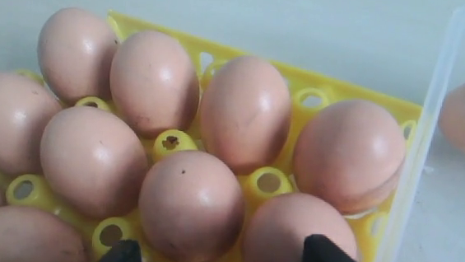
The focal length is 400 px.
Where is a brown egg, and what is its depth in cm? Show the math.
Location: (350, 149)
Edges: (304, 128), (397, 179)
Span in the image = √((397 − 304)² + (179 − 128)²) = 106 px
Real span ≈ 3.9 cm
Depth = focal length × real span / span in the image = 400 × 3.9 / 106 = 14.7 cm
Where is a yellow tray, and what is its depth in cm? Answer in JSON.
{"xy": [318, 90], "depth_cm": 18.8}
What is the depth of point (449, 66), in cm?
25.1
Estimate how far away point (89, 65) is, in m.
0.19
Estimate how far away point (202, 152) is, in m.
0.15
